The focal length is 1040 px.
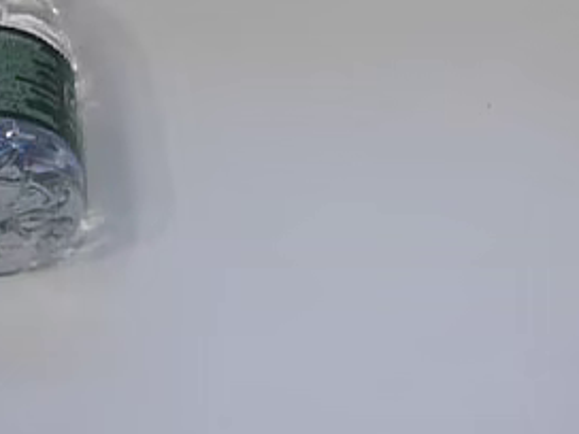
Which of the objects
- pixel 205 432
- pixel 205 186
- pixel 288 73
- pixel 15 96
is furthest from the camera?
pixel 288 73

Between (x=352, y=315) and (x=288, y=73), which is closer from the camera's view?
(x=352, y=315)

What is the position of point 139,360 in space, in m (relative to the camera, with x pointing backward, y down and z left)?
(-0.391, 0.053, 0.055)

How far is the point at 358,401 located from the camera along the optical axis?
372 millimetres

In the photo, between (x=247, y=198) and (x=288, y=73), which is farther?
(x=288, y=73)

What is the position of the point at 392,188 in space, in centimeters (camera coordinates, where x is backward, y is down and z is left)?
(-43.7, -1.2, -4.3)

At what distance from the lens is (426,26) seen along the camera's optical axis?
50.2 cm

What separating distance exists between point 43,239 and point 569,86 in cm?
23.8

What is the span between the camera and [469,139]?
1.483ft

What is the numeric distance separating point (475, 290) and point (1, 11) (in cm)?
22.0

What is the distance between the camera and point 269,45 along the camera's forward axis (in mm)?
501

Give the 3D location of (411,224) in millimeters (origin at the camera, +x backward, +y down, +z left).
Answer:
(-423, 3, -50)

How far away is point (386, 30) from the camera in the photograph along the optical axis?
50.2 cm

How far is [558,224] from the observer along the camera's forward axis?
1.370ft

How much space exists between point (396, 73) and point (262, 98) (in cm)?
6.3

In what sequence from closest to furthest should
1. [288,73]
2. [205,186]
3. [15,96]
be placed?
[15,96], [205,186], [288,73]

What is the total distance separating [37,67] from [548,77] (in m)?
0.222

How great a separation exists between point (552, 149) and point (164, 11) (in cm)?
20.2

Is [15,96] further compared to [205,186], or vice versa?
[205,186]

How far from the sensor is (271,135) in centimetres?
46.2

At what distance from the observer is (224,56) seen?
497 mm

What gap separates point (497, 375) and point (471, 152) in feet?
0.369

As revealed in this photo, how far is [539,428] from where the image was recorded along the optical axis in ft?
1.179
